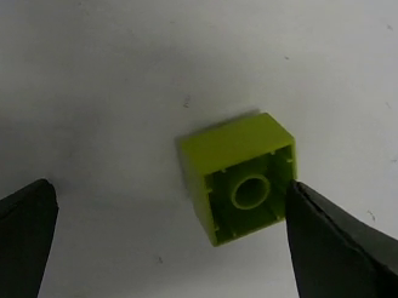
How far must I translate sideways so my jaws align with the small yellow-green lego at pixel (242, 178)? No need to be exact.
0.02 meters to the right
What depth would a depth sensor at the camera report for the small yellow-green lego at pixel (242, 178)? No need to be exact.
about 0.15 meters
